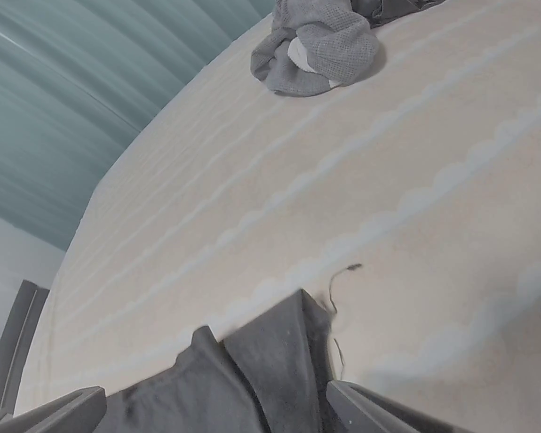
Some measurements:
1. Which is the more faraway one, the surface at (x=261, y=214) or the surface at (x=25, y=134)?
the surface at (x=25, y=134)
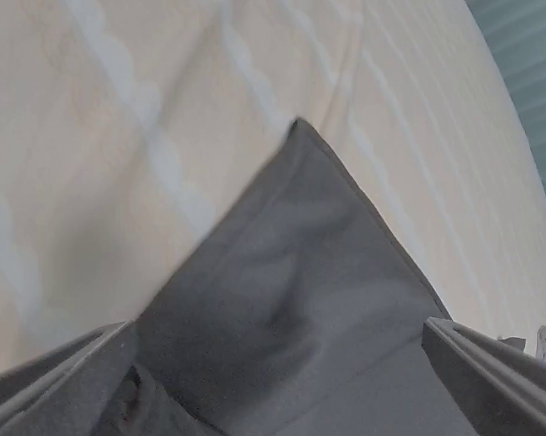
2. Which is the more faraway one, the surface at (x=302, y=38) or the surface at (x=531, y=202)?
the surface at (x=531, y=202)
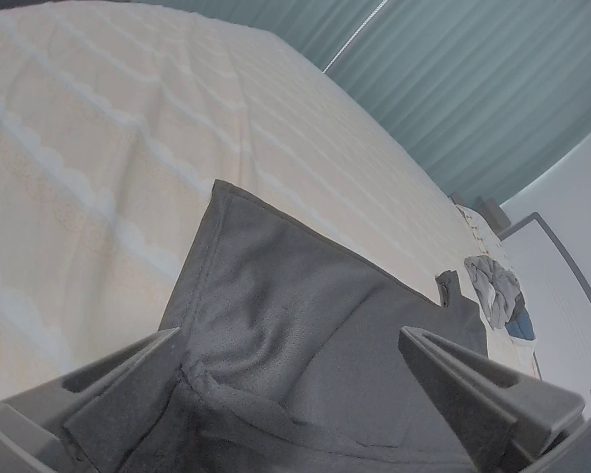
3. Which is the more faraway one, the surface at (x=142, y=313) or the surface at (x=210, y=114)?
the surface at (x=210, y=114)
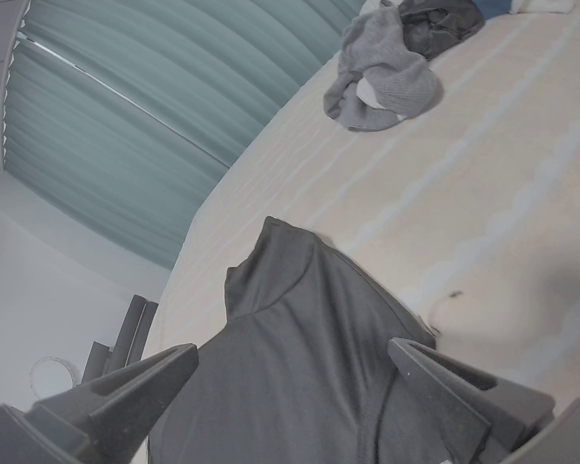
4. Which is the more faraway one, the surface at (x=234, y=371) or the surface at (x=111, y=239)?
the surface at (x=111, y=239)
